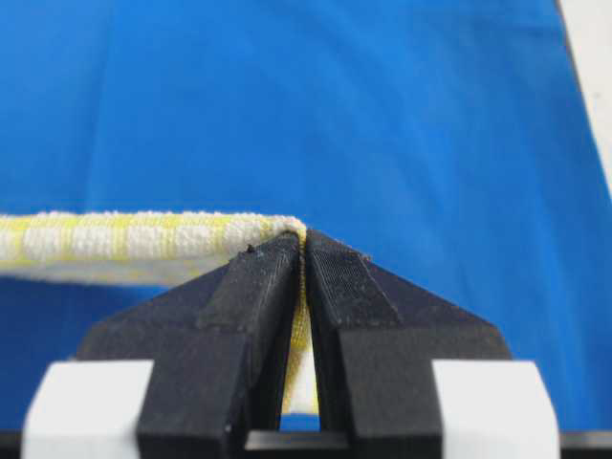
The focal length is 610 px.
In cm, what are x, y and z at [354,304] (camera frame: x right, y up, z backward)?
(0.9, -1.2, -9.1)

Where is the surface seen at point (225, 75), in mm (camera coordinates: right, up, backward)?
(-40, 88, -356)

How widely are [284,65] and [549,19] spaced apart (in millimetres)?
208

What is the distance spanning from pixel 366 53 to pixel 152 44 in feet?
0.43

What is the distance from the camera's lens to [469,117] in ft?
1.26

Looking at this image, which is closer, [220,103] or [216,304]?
[216,304]

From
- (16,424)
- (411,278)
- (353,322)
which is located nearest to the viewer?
(353,322)

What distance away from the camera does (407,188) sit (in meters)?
0.36

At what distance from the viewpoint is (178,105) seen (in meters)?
0.34

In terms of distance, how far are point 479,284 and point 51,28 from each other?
28.0 centimetres

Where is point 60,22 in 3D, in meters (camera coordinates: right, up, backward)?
(-0.131, 0.114, -0.342)

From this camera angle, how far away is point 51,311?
278 mm

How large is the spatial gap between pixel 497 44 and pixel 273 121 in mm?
175

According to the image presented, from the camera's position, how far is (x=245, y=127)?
34.6cm

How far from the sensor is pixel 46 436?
0.209 ft

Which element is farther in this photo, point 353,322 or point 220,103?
point 220,103

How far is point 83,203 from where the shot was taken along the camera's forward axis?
0.30 metres

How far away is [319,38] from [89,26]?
138mm

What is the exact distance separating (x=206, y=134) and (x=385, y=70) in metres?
0.13

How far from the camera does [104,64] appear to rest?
33.8cm

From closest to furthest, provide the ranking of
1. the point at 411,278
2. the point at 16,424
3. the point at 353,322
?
the point at 353,322
the point at 16,424
the point at 411,278

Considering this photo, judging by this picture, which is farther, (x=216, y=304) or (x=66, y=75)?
(x=66, y=75)

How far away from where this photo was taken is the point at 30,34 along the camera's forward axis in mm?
334
